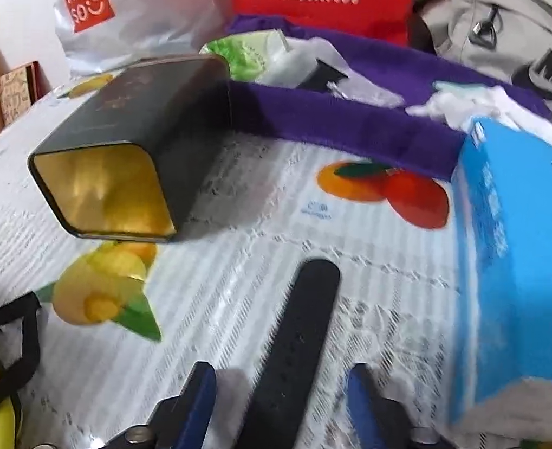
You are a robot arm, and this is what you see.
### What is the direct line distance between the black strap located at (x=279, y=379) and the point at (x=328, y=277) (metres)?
In the real scene, the black strap located at (x=279, y=379) and the point at (x=328, y=277) are separated by 0.054 metres, point to point.

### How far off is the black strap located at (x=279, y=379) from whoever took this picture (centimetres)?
Relative to the camera, the black strap located at (x=279, y=379) sits at a depth of 11.6 centimetres.

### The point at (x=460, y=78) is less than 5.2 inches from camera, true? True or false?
False

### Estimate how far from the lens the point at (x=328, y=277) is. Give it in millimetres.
The point at (x=328, y=277) has a depth from the camera of 151 millimetres.

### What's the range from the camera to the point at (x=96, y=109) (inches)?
The point at (x=96, y=109) sits 6.1 inches from the camera.

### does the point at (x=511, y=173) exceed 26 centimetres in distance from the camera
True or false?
False

